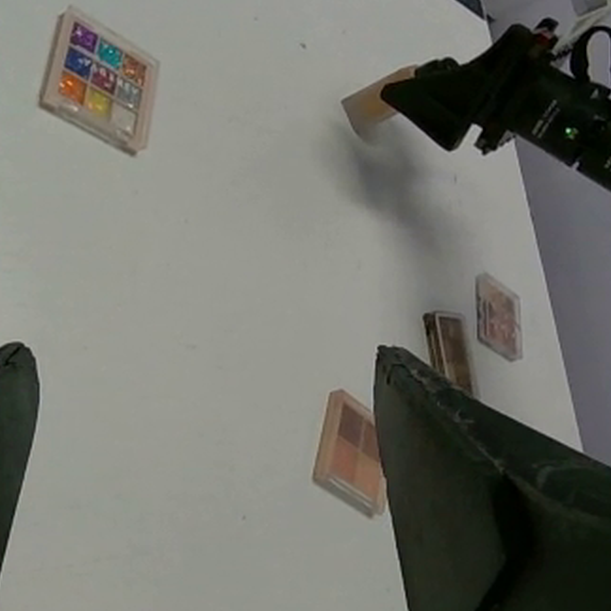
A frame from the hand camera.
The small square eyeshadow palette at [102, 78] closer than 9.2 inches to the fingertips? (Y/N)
N

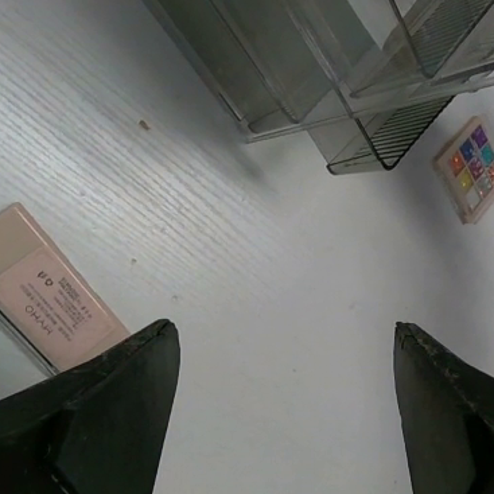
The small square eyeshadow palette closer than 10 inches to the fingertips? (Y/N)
N

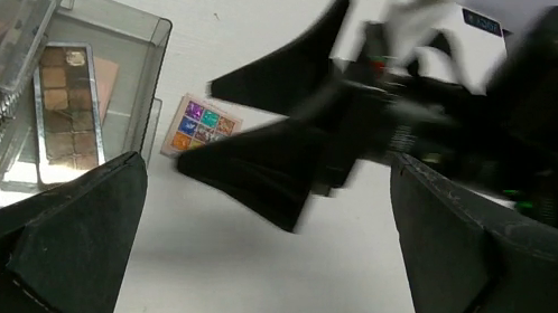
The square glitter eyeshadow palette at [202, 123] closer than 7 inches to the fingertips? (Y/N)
N

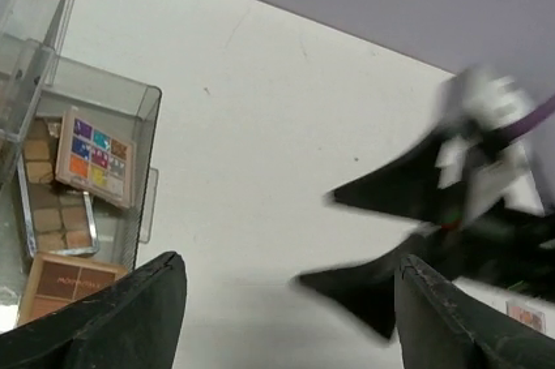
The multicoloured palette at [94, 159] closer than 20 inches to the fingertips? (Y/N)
Y

